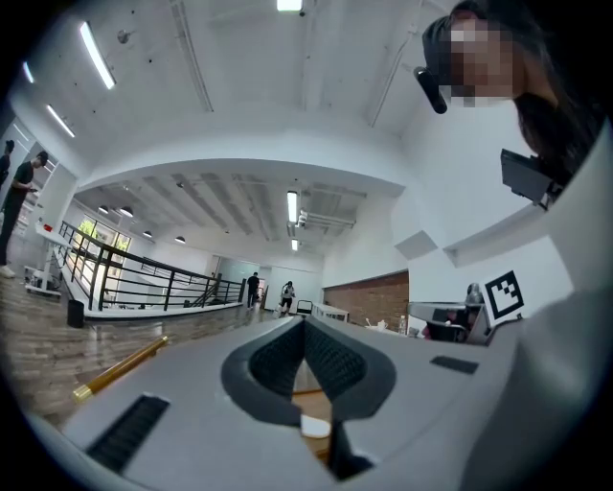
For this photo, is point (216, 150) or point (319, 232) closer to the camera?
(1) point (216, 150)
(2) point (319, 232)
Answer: (1)
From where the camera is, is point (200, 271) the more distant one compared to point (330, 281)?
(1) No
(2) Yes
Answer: (2)
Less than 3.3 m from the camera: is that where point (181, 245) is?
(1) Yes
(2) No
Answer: (2)
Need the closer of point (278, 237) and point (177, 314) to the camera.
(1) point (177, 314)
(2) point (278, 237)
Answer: (1)
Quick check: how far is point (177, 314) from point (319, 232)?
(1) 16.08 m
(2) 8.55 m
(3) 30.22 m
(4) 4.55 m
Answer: (4)
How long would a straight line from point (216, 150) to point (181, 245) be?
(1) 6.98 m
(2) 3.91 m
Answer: (1)
